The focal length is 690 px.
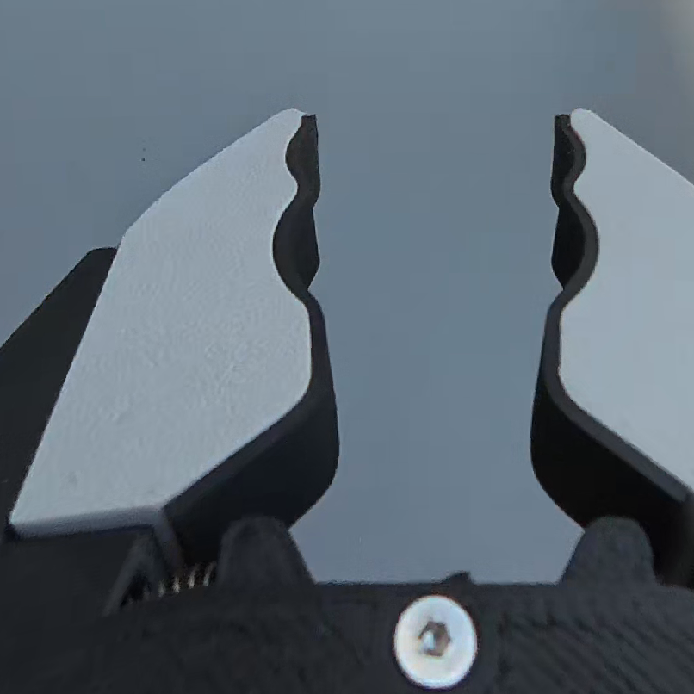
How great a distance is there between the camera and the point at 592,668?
5.5cm

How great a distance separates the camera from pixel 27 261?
218mm

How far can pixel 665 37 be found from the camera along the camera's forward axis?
0.334 m

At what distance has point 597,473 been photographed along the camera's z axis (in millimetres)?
73
